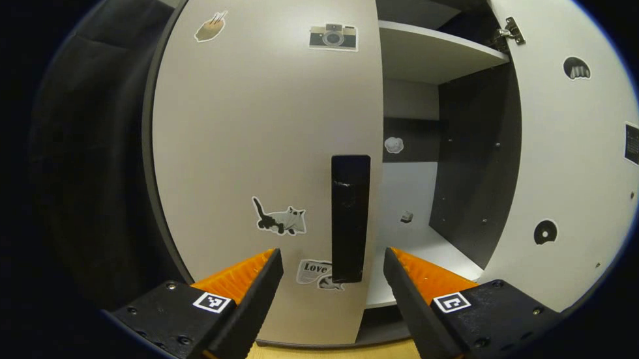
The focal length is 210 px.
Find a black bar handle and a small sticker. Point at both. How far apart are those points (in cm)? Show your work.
Black bar handle: pixel (350, 165), depth ~ 15.6 cm
Small sticker: pixel (211, 28), depth ~ 15.5 cm
Difference across the image ~ 22.6 cm
Depth difference = 15.6 - 15.5 = 0.1 cm
Distance = sqrt(difference across the image**2 + depth difference**2) = sqrt(22.6**2 + 0.1**2) = 22.6 cm
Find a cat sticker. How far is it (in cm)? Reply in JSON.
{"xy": [280, 221], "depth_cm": 19.5}
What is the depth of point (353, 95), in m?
0.185
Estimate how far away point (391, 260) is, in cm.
12.9
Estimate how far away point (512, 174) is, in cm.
24.5
